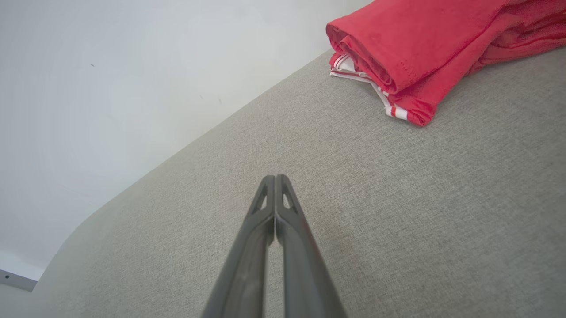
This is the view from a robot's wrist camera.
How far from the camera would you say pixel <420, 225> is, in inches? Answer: Approximately 5.4 inches.
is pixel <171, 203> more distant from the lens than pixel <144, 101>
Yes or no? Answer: No.
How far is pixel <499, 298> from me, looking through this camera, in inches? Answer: Approximately 4.0 inches.
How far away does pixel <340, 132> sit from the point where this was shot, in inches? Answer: Approximately 8.6 inches.
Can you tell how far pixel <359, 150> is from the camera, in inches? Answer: Approximately 7.6 inches.
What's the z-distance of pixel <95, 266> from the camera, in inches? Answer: Approximately 11.2 inches.
